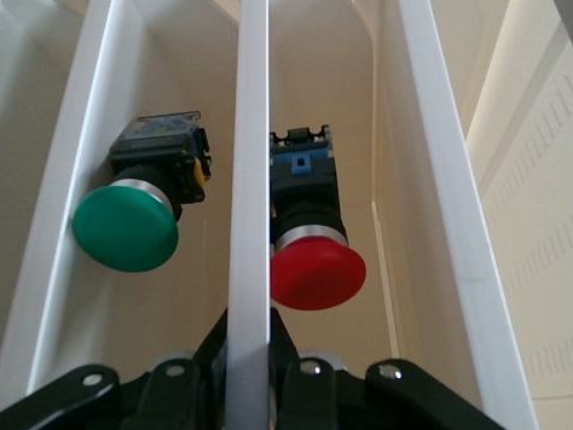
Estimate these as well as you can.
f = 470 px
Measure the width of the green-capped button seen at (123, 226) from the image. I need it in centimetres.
3.6
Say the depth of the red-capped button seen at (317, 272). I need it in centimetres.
15.7
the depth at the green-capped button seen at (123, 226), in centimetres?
17.0
